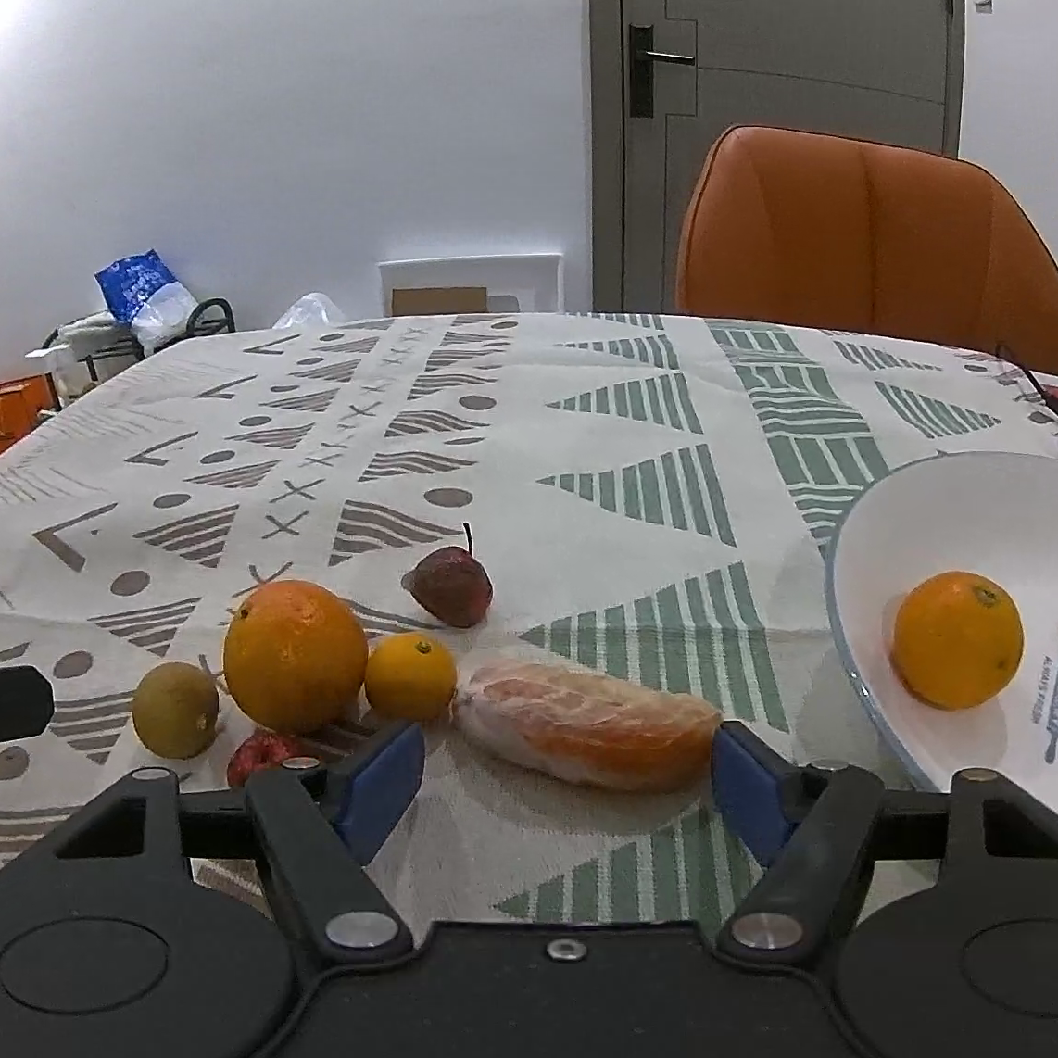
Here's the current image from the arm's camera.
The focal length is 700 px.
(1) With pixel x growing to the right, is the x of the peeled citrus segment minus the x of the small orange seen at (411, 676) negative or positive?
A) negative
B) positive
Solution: B
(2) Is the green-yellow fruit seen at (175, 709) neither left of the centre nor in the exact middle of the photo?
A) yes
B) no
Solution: B
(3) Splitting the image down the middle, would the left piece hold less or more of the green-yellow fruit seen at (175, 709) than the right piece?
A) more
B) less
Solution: A
